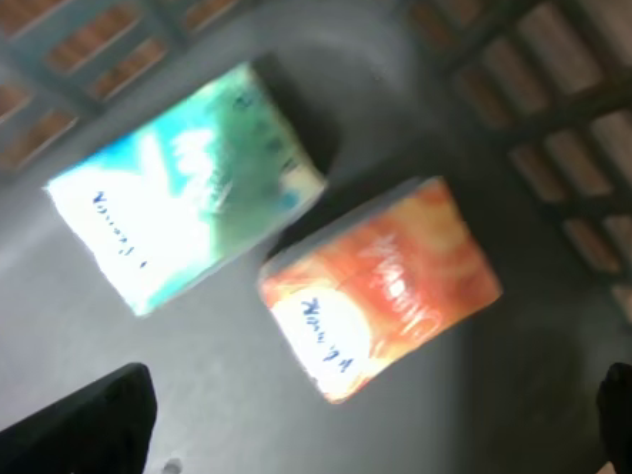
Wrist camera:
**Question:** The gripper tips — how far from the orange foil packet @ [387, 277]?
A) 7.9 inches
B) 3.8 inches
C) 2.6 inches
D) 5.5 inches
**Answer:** C

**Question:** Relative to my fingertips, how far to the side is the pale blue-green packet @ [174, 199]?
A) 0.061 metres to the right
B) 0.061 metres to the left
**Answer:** B

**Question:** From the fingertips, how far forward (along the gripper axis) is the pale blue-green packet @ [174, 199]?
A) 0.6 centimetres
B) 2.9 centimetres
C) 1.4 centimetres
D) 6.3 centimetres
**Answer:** D

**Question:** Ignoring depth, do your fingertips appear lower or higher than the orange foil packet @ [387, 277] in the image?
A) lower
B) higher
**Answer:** A

